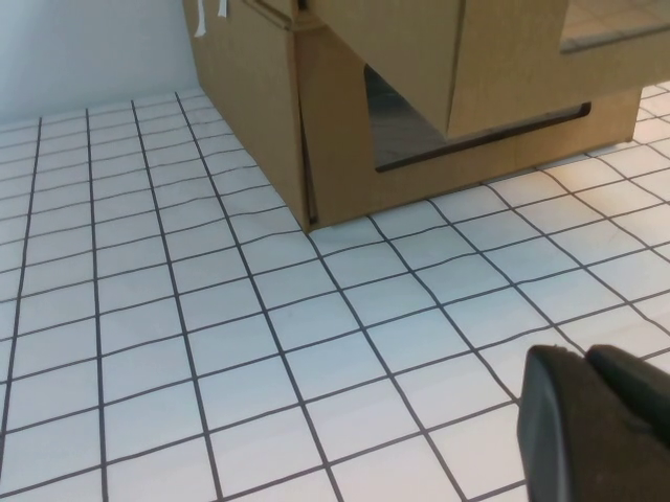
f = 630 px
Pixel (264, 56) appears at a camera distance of 0.359 m.
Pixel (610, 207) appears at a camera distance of 0.376 m.
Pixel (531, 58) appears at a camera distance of 0.199 m.
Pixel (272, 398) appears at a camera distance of 0.274 m.
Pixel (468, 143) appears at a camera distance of 0.395 m.
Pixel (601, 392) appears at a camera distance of 0.097 m.
